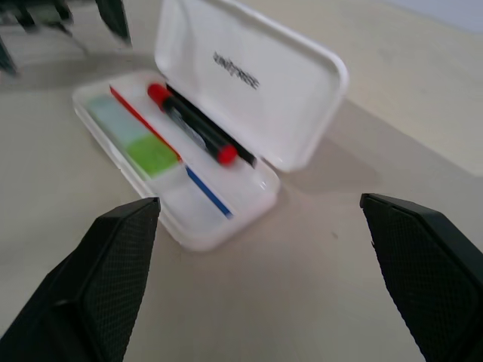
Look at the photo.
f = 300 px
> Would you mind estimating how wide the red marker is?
About 17 mm, judging by the image.
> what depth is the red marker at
The depth is 261 mm.
